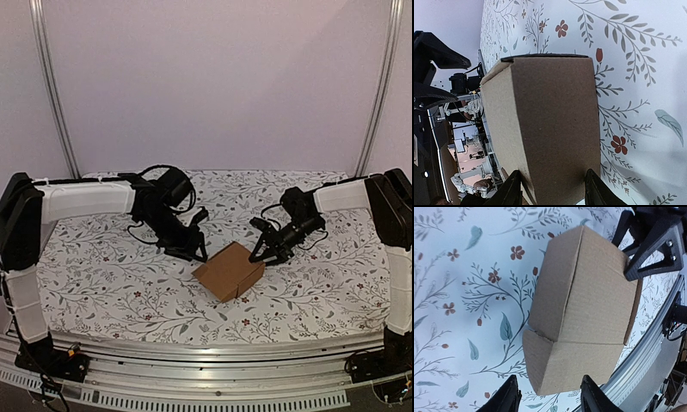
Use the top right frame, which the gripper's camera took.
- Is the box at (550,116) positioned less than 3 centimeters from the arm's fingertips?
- No.
